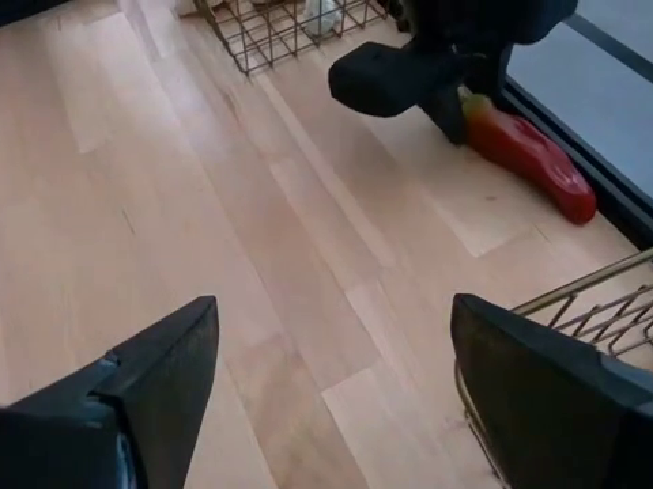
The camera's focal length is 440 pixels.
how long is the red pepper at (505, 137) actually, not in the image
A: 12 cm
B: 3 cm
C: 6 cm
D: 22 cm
A
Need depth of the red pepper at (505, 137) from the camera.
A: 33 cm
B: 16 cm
A
